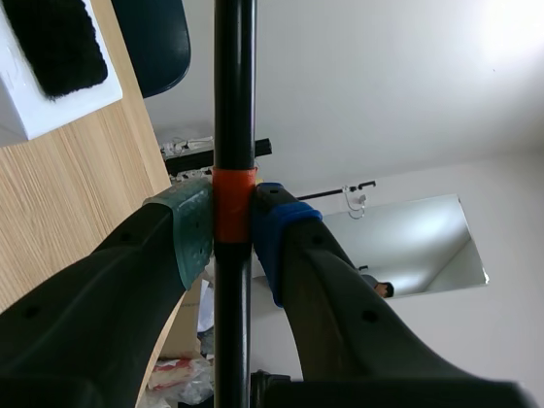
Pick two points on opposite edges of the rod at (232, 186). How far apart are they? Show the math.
Physical size ≈ 1.3 cm
Edge pixels: (213, 186), (253, 186)
Apparent size = 253 - 213 = 40 px
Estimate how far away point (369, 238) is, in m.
2.611
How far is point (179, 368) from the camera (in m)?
1.889
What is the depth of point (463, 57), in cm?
178.7
